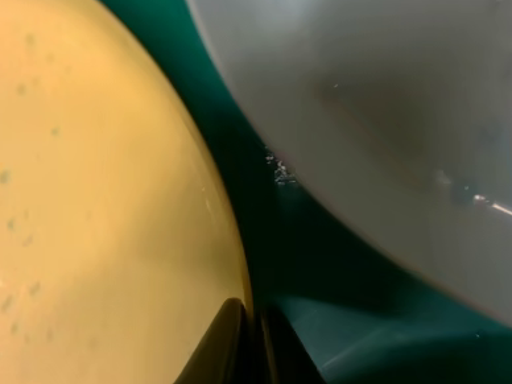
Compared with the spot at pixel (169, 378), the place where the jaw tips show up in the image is higher.
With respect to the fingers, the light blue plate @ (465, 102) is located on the right.
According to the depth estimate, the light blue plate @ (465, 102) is 3.3 inches from the camera.
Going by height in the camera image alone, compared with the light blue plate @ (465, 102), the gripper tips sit lower.
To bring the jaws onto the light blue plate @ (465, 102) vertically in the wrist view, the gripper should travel 1.9 inches up.
